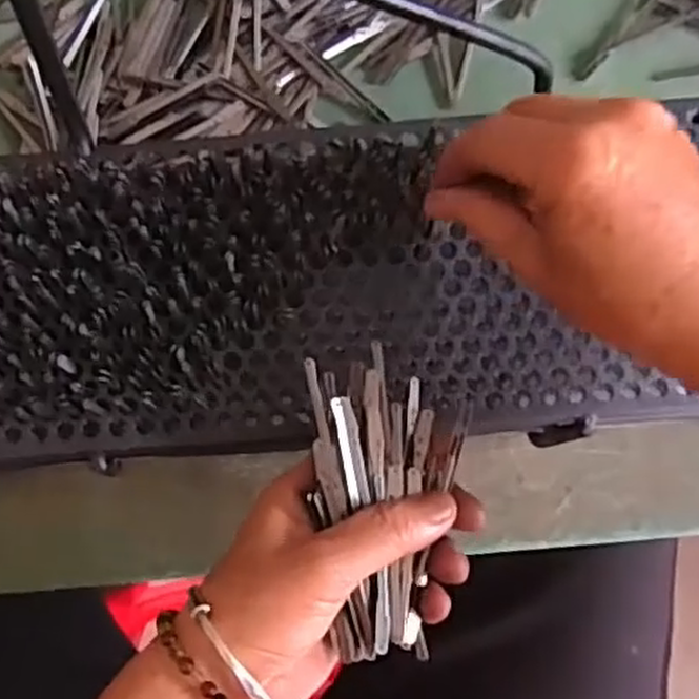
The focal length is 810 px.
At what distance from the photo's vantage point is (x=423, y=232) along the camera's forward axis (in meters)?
0.385

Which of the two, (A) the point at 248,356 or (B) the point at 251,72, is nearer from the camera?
(A) the point at 248,356

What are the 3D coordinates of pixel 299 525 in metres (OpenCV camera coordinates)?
(-0.021, 0.069, 0.311)

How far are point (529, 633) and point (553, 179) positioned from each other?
281mm

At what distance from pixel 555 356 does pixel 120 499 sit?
0.222 metres

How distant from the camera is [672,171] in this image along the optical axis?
0.283 meters

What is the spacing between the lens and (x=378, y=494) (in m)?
0.319

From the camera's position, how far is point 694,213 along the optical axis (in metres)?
0.282

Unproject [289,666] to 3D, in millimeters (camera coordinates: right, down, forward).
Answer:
(-23, 121, 300)

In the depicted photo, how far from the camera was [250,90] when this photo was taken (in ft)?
1.470

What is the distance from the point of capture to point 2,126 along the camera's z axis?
0.434 metres

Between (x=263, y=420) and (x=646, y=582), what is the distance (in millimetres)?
273

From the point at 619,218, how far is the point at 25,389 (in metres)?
0.242

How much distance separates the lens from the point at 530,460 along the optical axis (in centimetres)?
43.4

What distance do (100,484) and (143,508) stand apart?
0.026m

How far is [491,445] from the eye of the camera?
17.11 inches

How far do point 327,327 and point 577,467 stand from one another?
158 millimetres

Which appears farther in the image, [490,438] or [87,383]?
[490,438]

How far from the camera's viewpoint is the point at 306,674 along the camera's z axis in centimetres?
31.1

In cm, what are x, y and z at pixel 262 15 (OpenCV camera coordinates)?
(-5.1, -18.0, 45.4)
